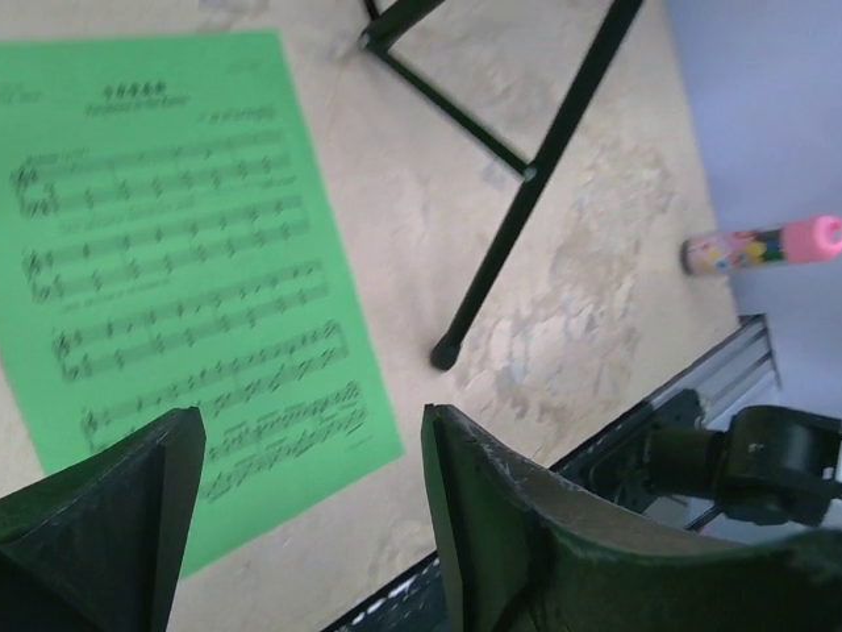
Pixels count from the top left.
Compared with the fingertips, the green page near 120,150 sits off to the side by 11.5 cm to the left.
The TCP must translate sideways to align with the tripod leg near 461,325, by 8.7 cm to the right.
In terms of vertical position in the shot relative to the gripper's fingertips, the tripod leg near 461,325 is further up.
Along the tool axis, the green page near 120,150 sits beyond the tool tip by 19.6 cm.
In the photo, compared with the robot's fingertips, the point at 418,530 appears lower.
